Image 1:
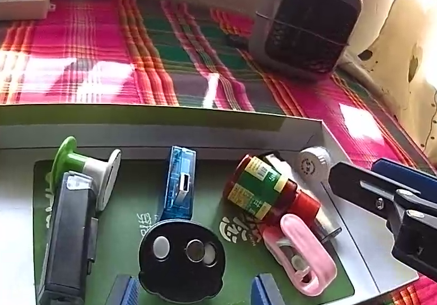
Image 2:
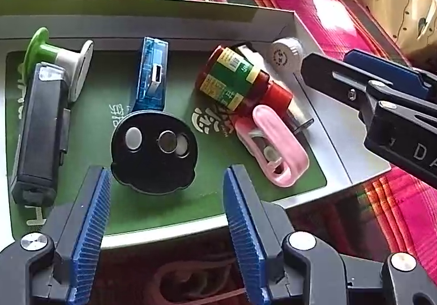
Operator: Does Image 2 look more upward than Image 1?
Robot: No
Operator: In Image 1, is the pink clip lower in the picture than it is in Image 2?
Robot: Yes
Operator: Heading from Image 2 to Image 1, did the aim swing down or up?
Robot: Up
